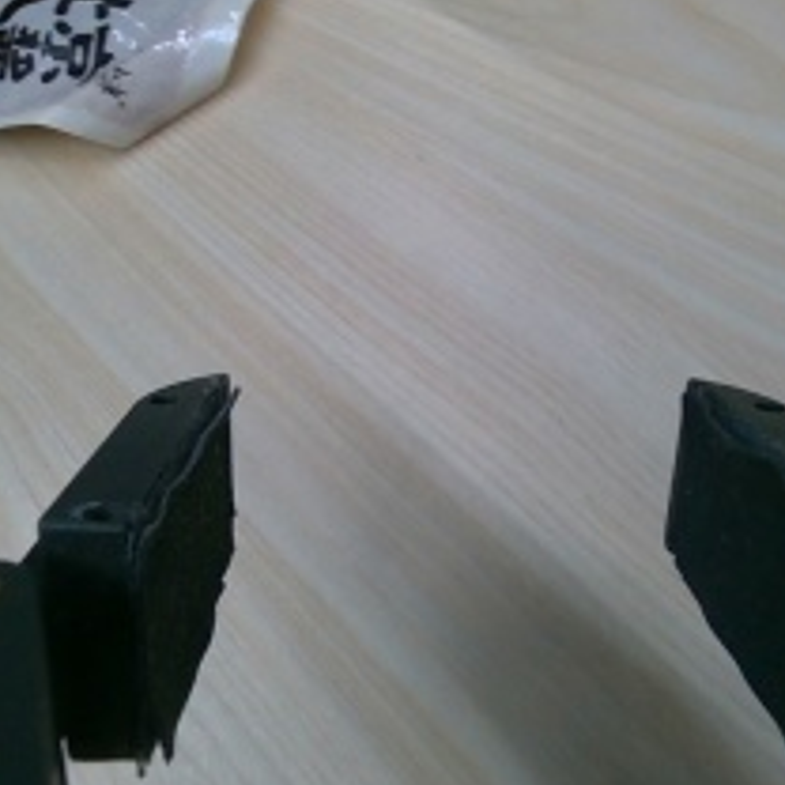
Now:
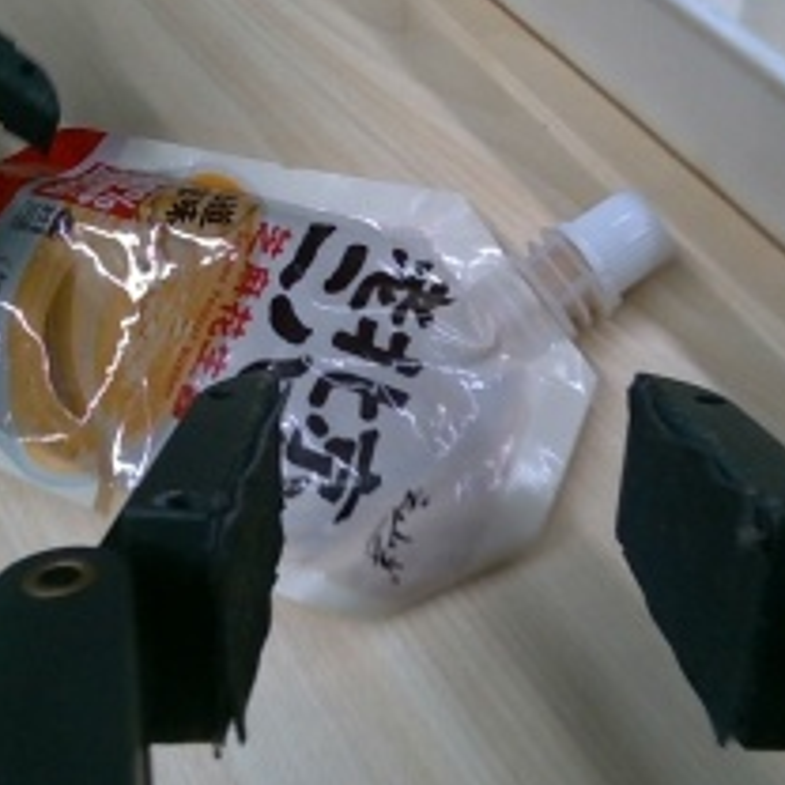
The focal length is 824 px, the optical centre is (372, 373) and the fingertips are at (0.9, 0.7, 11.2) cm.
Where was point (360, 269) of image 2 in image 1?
out of view
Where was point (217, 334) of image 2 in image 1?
out of view
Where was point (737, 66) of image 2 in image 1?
out of view
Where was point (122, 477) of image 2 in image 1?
out of view
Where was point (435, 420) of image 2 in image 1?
[152, 11]
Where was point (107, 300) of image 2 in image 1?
out of view
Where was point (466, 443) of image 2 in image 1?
[175, 19]
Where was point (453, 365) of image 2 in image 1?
out of view
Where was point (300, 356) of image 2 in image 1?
out of view
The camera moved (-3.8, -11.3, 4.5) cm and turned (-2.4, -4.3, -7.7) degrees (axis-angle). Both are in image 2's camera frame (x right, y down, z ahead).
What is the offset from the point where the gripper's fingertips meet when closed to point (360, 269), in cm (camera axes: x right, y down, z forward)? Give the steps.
Match in image 1: out of view, so can't triangulate
Depth by eye ≈ 16.8 cm
Right of the camera = (x − centre x) × depth / focal length = (360 − 372) × 16.8 / 824 = -0.2 cm
Down from the camera = (y − centre y) × depth / focal length = (269 − 373) × 16.8 / 824 = -2.1 cm
From the fingertips = (right, down, depth) − fingertips = (-0.2, -2.1, 16.8) − (0.9, 0.7, 11.2) = (-1.1, -2.8, 5.6) cm
If I closed now, would that point be between the fingertips? no
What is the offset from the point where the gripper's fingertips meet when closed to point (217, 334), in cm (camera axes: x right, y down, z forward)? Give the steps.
Match in image 1: out of view, so can't triangulate
Depth by eye ≈ 16.9 cm
Right of the camera = (x − centre x) × depth / focal length = (217 − 372) × 16.9 / 824 = -3.2 cm
Down from the camera = (y − centre y) × depth / focal length = (334 − 373) × 16.9 / 824 = -0.8 cm
From the fingertips = (right, down, depth) − fingertips = (-3.2, -0.8, 16.9) − (0.9, 0.7, 11.2) = (-4.1, -1.5, 5.7) cm
If I closed now, would that point be between the fingertips? no
